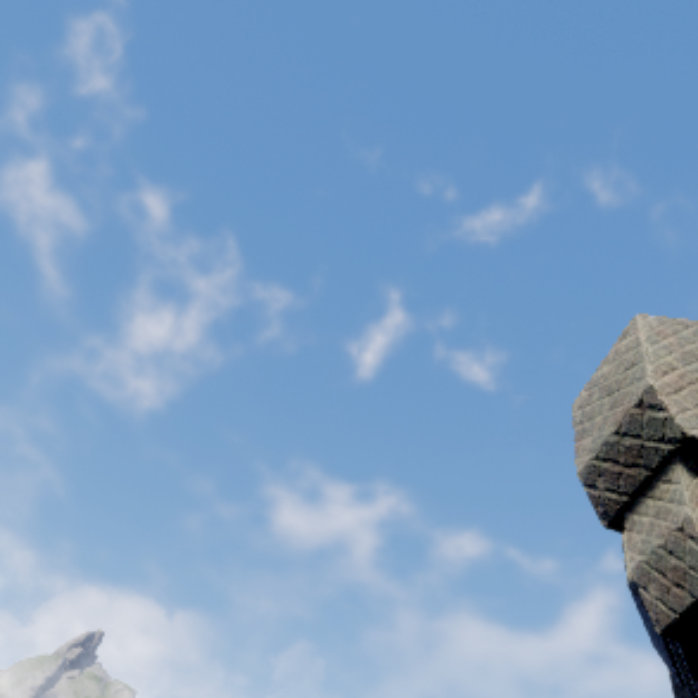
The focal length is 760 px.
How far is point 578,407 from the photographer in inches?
334

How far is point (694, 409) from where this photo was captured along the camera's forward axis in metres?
6.84

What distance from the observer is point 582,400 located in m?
8.43

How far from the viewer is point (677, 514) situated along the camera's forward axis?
6231mm

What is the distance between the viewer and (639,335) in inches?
301

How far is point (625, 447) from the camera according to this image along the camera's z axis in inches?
283

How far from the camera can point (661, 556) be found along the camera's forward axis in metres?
6.27

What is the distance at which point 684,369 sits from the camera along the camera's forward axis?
7347 millimetres

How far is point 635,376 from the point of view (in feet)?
24.1
